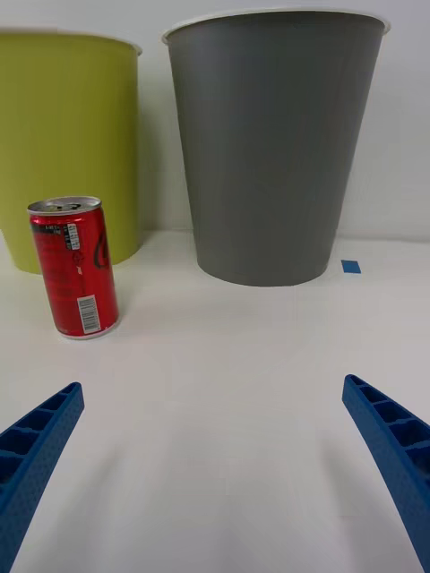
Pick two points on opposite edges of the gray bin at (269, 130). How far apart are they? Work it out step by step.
Physical size ≈ 22.6 cm
Edge pixels: (275, 12), (275, 285)
Size in the image = 285 − 12 = 273 px
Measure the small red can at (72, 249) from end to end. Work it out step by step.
Physical size ≈ 11.1 cm
Edge pixels: (63, 197), (87, 337)
Size in the image = √((87 − 63)² + (337 − 197)²) = 142 px
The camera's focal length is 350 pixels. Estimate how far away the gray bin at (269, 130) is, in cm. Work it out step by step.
Distance = focal length × physical size / size in the image = 350 × 22.6 / 273 = 29.0 cm
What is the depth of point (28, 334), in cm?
29.1
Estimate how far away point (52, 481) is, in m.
0.175
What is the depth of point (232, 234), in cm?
34.6
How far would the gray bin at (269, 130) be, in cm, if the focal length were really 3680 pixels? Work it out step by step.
Distance = focal length × physical size / size in the image = 3680 × 22.6 / 273 = 304.6 cm
